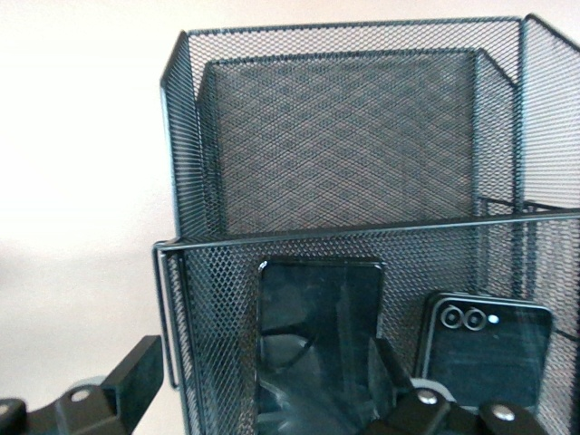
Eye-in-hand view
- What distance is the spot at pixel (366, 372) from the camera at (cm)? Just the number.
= 20.4
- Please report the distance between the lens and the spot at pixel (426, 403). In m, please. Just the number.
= 0.101
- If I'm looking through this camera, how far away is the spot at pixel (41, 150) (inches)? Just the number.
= 12.3
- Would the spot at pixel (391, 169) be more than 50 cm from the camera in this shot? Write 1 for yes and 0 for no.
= 0
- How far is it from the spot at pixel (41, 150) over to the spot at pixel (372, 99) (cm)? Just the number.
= 30.2
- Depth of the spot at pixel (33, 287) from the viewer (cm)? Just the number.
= 32.7
